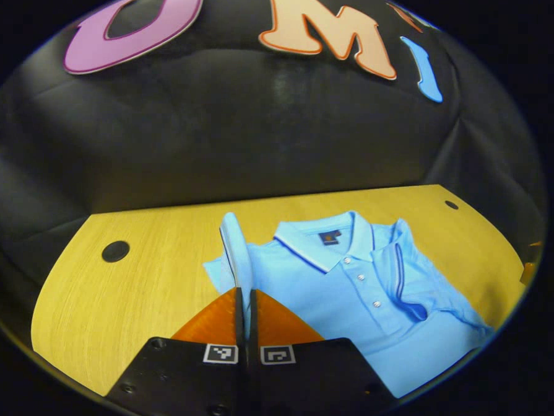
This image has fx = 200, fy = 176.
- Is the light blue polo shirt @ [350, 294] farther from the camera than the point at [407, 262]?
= nope
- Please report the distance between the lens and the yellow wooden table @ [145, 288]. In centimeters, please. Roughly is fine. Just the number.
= 18
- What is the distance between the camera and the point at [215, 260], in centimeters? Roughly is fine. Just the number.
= 23
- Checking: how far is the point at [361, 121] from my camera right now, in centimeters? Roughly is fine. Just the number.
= 34
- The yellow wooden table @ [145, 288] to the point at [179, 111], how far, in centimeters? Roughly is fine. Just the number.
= 28
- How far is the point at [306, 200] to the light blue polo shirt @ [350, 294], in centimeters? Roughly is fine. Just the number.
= 24
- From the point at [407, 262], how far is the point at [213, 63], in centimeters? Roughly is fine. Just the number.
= 43
